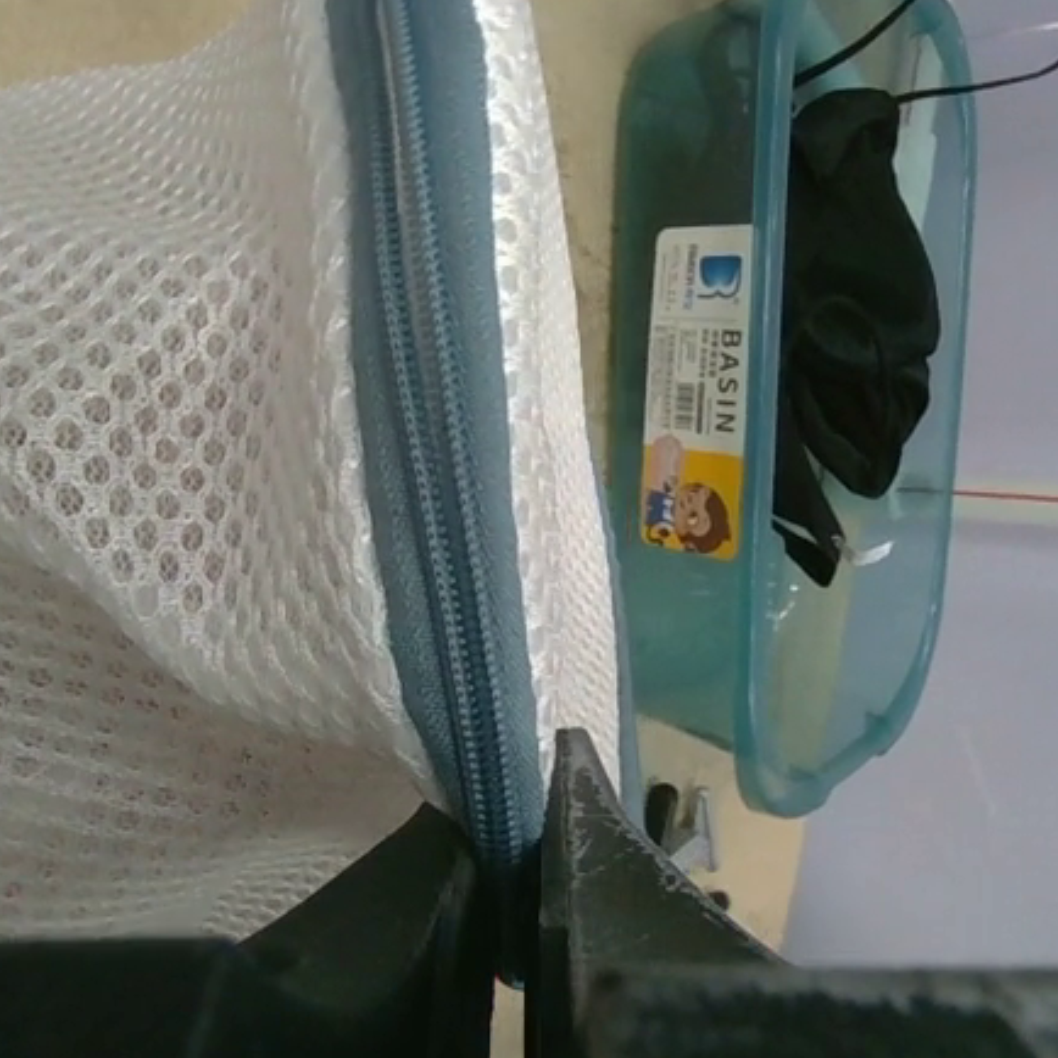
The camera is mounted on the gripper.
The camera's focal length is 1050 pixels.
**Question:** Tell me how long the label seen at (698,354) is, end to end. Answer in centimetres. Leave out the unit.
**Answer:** 12.2

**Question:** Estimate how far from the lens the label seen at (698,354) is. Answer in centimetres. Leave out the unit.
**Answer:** 39.7

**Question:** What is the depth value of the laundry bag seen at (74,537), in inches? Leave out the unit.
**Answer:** 4.4

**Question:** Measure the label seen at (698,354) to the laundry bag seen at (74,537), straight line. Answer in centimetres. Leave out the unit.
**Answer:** 31.1

